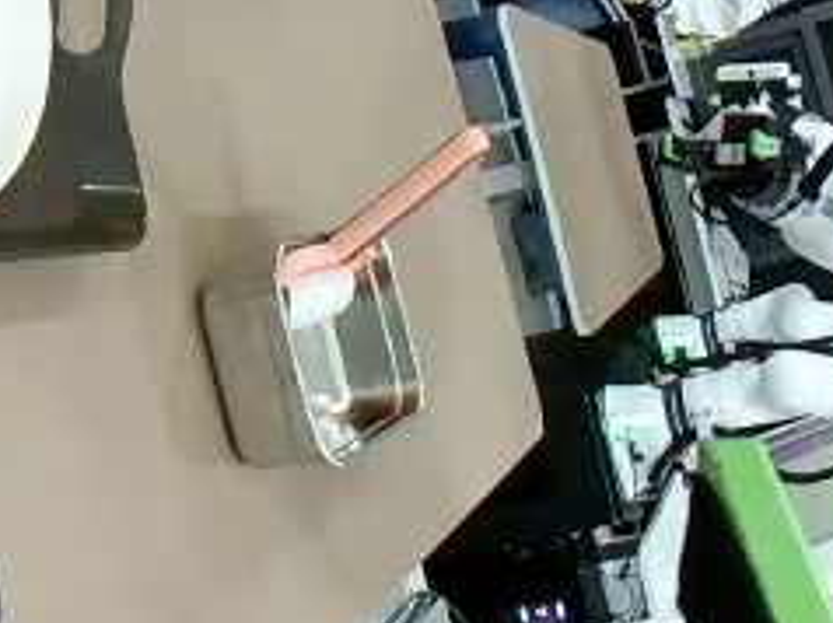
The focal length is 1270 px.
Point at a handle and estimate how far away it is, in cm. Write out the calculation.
Position in the image: (351, 243)
Opposite edges: (333, 257), (480, 134)
Size in the image = sqrt((480 - 333)**2 + (257 - 134)**2) = 192 px
Actual size ~ 10.8 cm
Distance = focal length * actual size / size in the image = 1270 * 10.8 / 192 = 71.4 cm
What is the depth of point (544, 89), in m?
2.306
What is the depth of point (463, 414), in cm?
104.5
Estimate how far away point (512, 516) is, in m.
2.188
